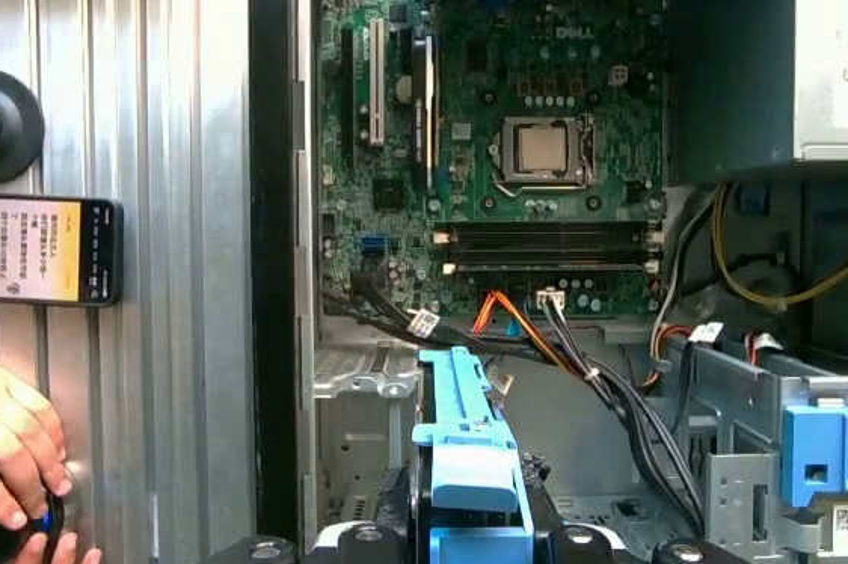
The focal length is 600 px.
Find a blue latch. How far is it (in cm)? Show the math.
Position in the image: (471, 441)
Edges: (413, 432), (509, 429)
Size in the image = sqrt((509 - 413)^2 + (432 - 429)^2) = 96 px
True size ≈ 2.3 cm
Distance from the camera = focal length * true size / size in the image = 600 * 2.3 / 96 = 14.4 cm
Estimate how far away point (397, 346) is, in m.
0.410
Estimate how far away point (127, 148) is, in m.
0.440
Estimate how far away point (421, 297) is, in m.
0.425
